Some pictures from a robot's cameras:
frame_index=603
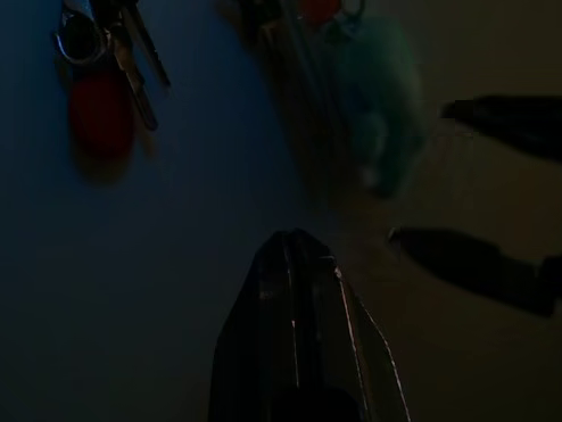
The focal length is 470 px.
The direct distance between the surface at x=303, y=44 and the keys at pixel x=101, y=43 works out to 109 mm.
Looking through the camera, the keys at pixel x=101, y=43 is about 184 mm away.
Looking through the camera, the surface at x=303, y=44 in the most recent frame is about 248 mm away.
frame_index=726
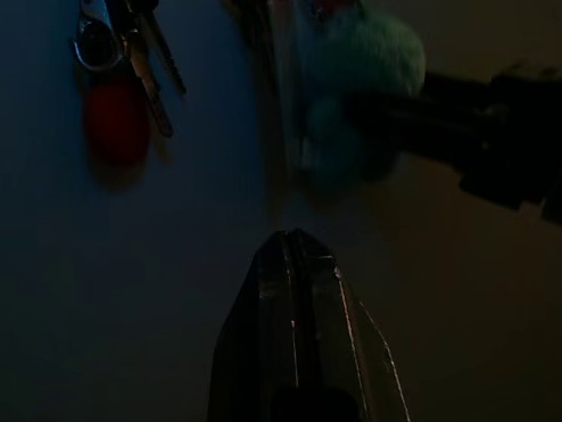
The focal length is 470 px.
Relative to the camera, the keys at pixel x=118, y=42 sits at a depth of 173 mm.
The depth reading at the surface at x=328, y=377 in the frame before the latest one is 69 mm.
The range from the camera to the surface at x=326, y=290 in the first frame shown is 84 mm.
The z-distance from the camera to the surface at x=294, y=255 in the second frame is 95 mm.
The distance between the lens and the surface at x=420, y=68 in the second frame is 231 mm.
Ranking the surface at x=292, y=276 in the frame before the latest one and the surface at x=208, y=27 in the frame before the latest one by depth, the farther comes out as the surface at x=208, y=27 in the frame before the latest one.
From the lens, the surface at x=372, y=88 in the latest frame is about 227 mm away.
